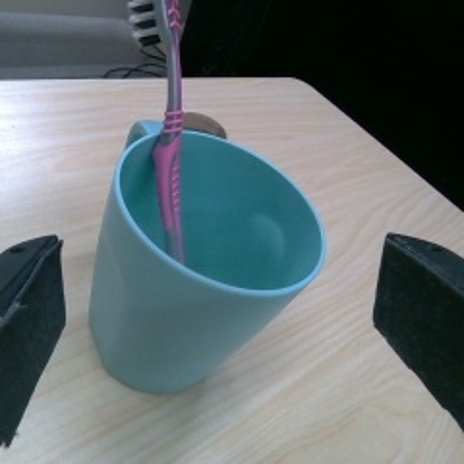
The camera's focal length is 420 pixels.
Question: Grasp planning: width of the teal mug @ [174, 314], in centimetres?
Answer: 7.6 cm

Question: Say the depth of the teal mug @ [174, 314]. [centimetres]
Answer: About 14.7 cm.

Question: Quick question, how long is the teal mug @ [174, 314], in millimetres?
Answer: 119 mm.

